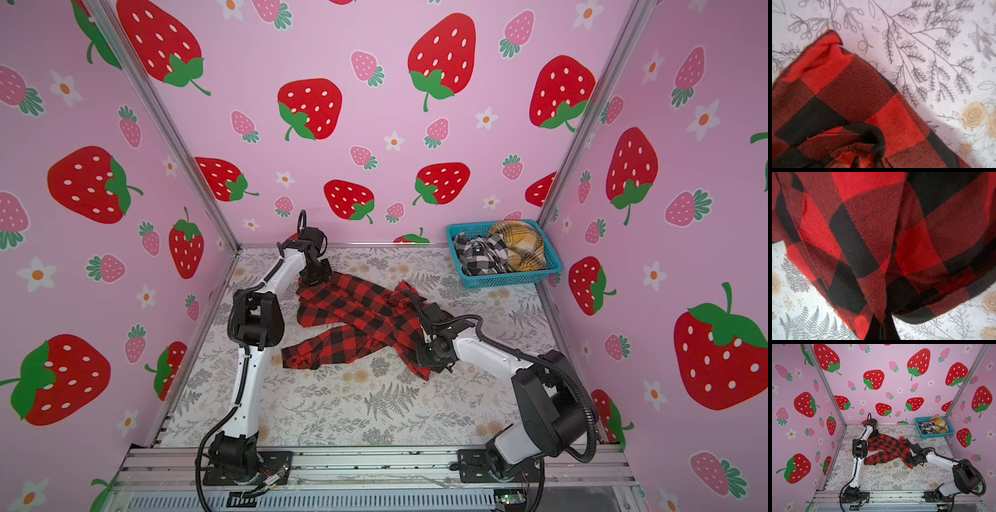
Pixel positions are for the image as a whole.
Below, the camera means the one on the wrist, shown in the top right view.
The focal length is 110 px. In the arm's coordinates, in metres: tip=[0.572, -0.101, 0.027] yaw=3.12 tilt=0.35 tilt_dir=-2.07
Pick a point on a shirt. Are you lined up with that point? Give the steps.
Shirt: pixel (850, 98)
Where the gripper would land: (867, 162)
Error right in the picture ≈ -0.012 m
Error up in the picture ≈ 0.053 m
Picture right, in the arm's axes = (cos(yaw), sin(yaw)) = (cos(3.12), sin(3.12)) = (-1.000, 0.022)
Picture up, in the arm's axes = (-sin(yaw), cos(yaw)) = (-0.022, -1.000)
Move = error right × picture right + error up × picture up = -0.012 × (-1.000, 0.022) + 0.053 × (-0.022, -1.000) = (0.011, -0.053) m
New position = tip + move = (0.572, -0.101) + (0.011, -0.053) = (0.583, -0.154) m
Distance to move = √(0.011² + (-0.053)²) = 0.054 m
Lined up (within 0.02 m)? 0.054 ≥ 0.02, so no
